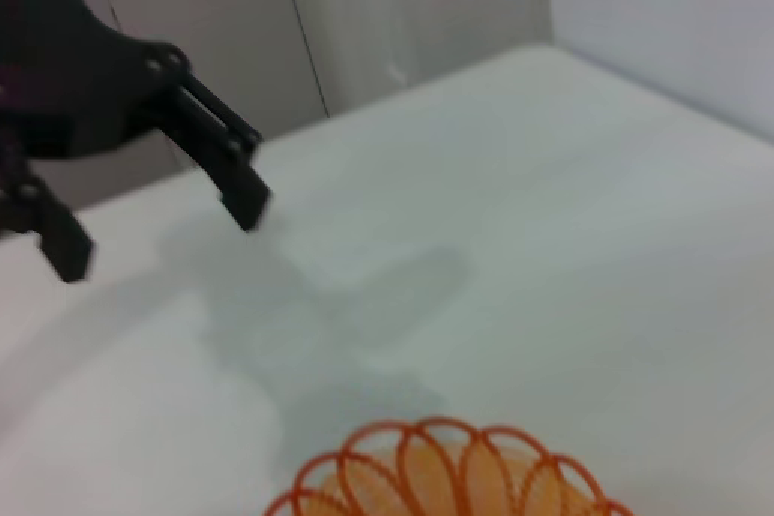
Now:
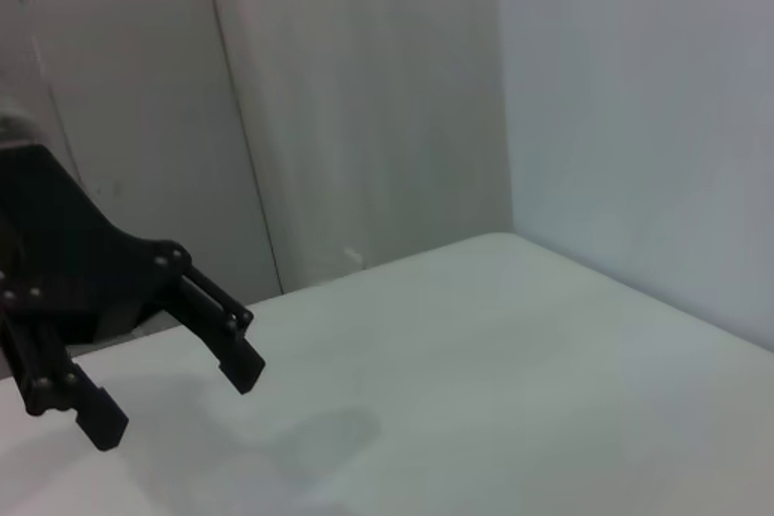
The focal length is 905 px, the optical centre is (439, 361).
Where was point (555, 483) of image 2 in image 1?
[582, 328]
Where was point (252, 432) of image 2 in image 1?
[274, 285]
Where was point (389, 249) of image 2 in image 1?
[433, 69]
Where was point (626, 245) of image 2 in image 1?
[673, 52]
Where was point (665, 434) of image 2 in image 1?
[704, 268]
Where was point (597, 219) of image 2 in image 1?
[641, 24]
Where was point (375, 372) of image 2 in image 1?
[400, 214]
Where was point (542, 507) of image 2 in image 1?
[566, 354]
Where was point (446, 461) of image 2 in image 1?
[469, 308]
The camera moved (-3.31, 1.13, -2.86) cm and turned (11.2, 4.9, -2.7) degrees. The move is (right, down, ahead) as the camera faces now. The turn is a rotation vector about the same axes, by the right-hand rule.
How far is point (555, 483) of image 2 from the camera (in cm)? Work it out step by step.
Match in image 1: (582, 328)
Lens distortion: small
Corrected for the turn = (582, 328) rotated by (-11.2, -4.9, 2.7) degrees = (502, 511)
Parallax in x = 502 - 555 = -53 px
Pixels from centre = 502 - 439 = 63 px
Depth = (focal length · move right - pixels from centre · move ahead) / parallax = (905 · (-3.31) - 63 · (-2.86)) / (-53) = (-2995.55 - (-180.18)) / (-53) = -2815.37 / (-53) = 53.1 cm
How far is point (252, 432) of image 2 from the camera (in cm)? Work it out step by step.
Match in image 1: (274, 285)
Lens distortion: small
Corrected for the turn = (274, 285) rotated by (-11.2, -4.9, 2.7) degrees = (192, 453)
Parallax in x = 192 - 252 = -60 px
Pixels from centre = 192 - 439 = -247 px
Depth = (focal length · move right - pixels from centre · move ahead) / parallax = (905 · (-3.31) - (-247) · (-2.86)) / (-60) = (-2995.55 - 706.42) / (-60) = -3701.97 / (-60) = 61.7 cm
